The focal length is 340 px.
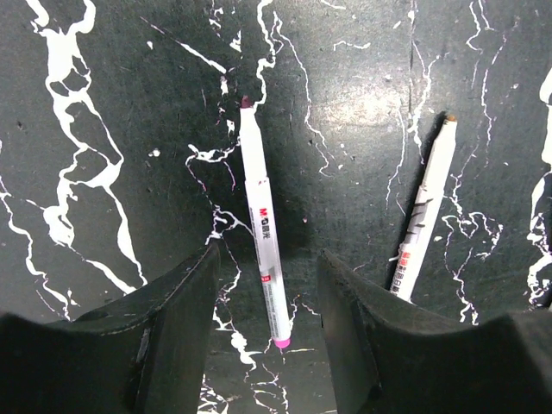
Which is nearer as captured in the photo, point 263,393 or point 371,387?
point 371,387

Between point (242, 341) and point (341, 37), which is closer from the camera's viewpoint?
point (341, 37)

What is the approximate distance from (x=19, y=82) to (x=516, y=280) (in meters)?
0.247

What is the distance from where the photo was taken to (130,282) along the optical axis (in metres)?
0.166

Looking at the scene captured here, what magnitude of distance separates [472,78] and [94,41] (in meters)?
0.137

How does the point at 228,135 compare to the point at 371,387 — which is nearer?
the point at 371,387

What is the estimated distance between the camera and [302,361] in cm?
20.5

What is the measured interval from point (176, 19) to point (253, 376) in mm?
195

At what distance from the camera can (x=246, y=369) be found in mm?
205

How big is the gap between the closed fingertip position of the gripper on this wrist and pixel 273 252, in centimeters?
0.4

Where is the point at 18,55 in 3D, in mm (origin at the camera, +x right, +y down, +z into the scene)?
(-85, -52, 113)

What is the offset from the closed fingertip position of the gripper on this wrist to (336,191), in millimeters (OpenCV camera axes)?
(31, -27, -1)

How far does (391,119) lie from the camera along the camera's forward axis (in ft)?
0.437

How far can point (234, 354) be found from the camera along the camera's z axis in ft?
0.650

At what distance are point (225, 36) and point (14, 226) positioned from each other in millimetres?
121

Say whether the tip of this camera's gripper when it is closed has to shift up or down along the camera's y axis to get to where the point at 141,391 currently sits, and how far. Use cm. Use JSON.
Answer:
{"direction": "down", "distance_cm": 1.8}

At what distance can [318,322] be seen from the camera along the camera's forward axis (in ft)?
0.618

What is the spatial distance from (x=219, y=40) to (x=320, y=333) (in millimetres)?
157

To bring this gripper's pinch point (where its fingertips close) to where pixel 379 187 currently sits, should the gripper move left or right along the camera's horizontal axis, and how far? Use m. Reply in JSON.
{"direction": "right", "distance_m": 0.050}

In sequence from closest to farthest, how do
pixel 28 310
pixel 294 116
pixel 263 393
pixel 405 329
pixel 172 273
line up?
pixel 405 329 < pixel 172 273 < pixel 294 116 < pixel 28 310 < pixel 263 393

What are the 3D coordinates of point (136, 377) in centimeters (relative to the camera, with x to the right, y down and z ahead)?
(-2.5, 3.1, 6.2)

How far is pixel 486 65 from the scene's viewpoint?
0.125 metres

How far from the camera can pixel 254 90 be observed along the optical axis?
12.4 centimetres

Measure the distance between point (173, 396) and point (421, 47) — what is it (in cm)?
13.6

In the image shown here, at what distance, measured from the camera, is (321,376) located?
214mm

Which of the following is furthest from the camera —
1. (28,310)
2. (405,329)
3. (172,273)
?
(28,310)

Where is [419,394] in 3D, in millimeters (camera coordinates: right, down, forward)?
(24, 29, 53)
